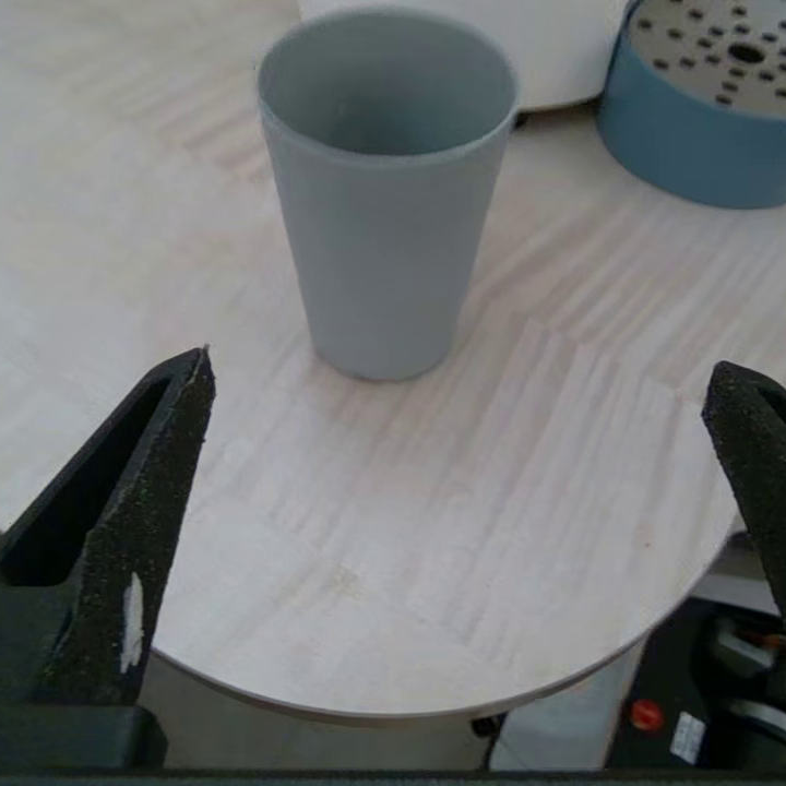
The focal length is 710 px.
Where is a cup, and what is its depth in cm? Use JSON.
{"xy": [388, 83], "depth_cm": 26.1}
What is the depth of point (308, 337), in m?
0.318
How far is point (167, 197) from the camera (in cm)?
36.9
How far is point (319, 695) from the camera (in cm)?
23.2
